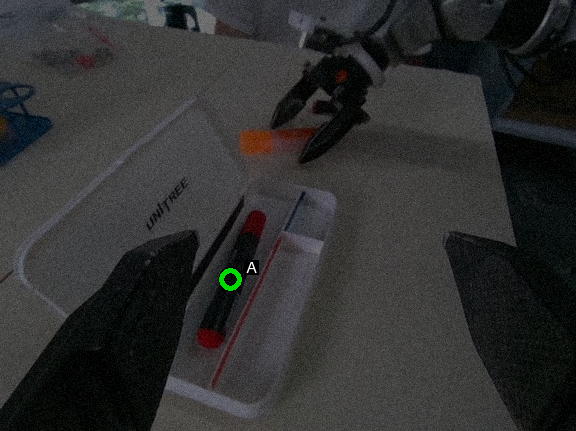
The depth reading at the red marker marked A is 10 inches.
